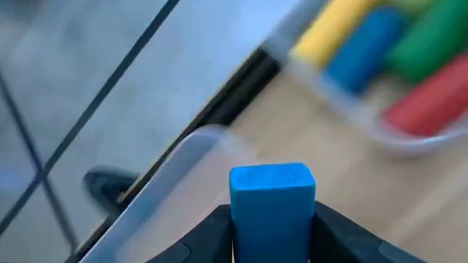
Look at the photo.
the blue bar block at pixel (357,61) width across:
2.7 cm
